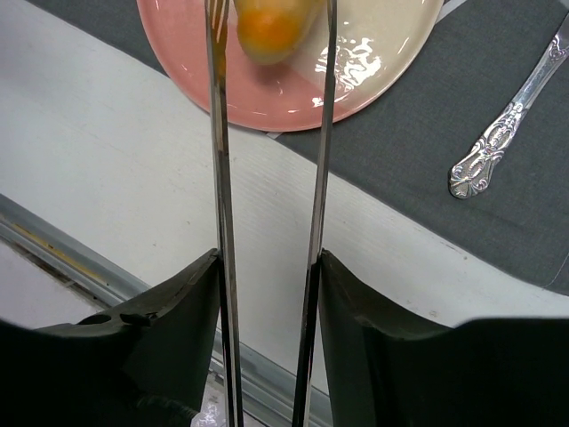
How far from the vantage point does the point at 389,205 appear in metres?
0.250

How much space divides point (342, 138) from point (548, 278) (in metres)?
0.172

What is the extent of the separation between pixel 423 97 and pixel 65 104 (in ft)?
0.921

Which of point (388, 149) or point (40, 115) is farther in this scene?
point (40, 115)

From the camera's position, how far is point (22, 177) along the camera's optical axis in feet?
1.011

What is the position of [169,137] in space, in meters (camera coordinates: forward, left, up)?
(0.274, 0.091, 0.064)

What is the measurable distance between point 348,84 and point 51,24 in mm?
242

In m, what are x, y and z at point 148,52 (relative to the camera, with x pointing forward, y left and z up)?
(0.262, 0.104, 0.126)

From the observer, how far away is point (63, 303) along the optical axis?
0.324m

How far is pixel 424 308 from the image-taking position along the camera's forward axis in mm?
260

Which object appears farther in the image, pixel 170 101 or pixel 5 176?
pixel 5 176

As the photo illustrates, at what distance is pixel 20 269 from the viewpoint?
1.073ft

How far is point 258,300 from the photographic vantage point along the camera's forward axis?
0.936 ft

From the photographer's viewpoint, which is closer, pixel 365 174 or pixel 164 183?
pixel 365 174

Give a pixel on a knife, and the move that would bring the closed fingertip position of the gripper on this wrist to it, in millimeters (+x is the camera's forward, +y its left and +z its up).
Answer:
(507, 124), offset (75, -151, 78)

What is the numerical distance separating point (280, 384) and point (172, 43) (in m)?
0.284

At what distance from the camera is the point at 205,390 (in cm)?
30.8

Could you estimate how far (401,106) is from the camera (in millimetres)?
234
